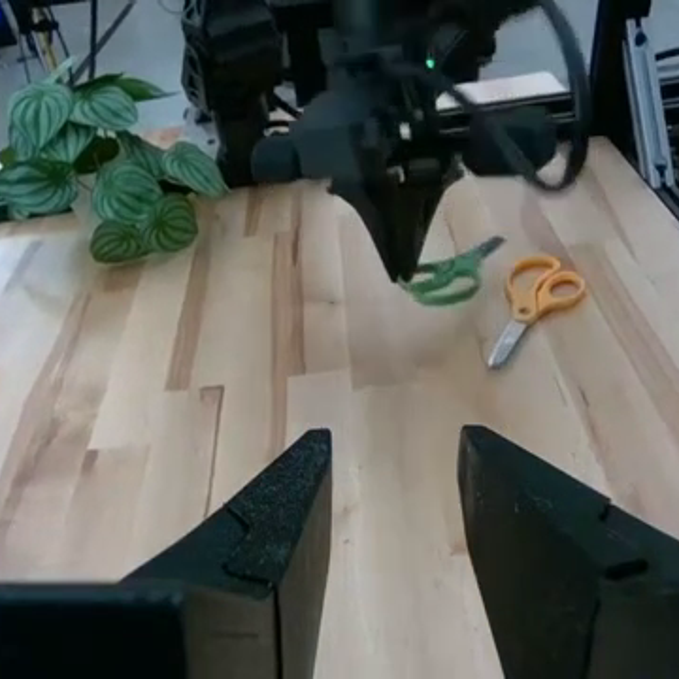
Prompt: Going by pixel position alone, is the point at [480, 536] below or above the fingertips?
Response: below

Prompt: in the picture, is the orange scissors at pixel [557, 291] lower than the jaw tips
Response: no

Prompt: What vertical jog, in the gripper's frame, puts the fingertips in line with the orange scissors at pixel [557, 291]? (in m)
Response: down by 0.060 m

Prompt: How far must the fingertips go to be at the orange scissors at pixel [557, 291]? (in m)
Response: around 0.372 m

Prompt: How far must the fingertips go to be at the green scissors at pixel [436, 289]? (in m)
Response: around 0.361 m

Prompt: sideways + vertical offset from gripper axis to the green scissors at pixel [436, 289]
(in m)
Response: right by 0.062 m / down by 0.062 m

